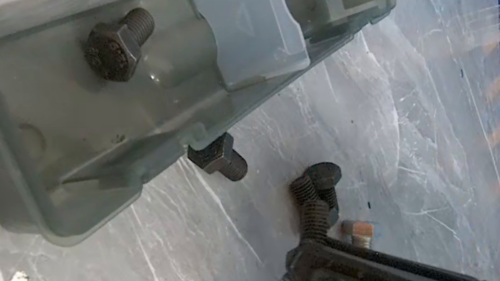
1. Suppose the image is cut in two down the middle and only the right piece is saved. Is the bolt near (x=115, y=41) in the saved piece?
A) yes B) no
B
2. If a pan meant to centre the bolt near (x=115, y=41) went the right way but far too far, which edge of the view would the bolt near (x=115, y=41) drift toward, left or right?
A) left B) right
B
